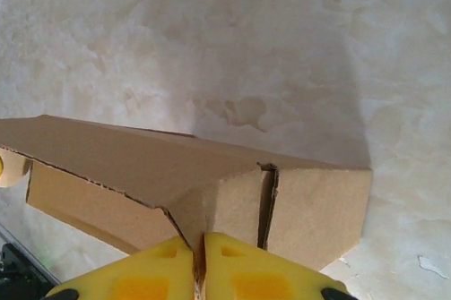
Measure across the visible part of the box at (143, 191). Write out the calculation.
Real size: about 22.1 cm
Edges: (3, 172), (362, 222)
Size in pixels = sqrt((362 - 3)^2 + (222 - 172)^2) = 362 px
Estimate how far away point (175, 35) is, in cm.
34.5
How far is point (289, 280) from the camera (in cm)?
6.7
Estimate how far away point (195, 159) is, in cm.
11.8
